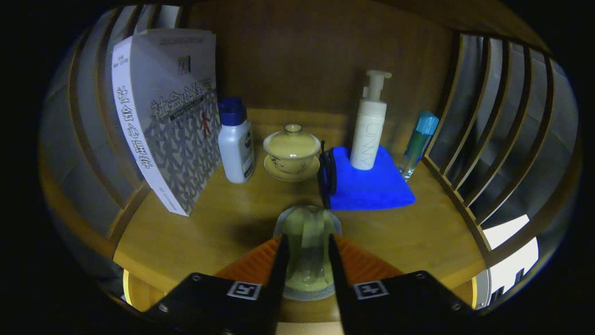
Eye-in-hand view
> How far is the blue cap near 232,112 to the wooden countertop near 211,227? Roughly is fine.
161 mm
> What depth does the camera see the blue cap near 232,112 at? Roughly is fine.
201 mm
> Need to know the nearer one: the surface at 302,179 or the leaning book near 168,113.
The leaning book near 168,113
> Depth reading at the slim teal-capped bottle near 418,142? Roughly is fine.
245 mm
> What is the distance between the camera and the white pump bottle near 369,124? Roughly is fine.
246 mm
> Determine whether the folded blue cloth near 368,184 or the wooden countertop near 211,227 is closer to the camera.
The wooden countertop
> distance from camera to the saucer near 292,177? Roughly is fine.
272 mm
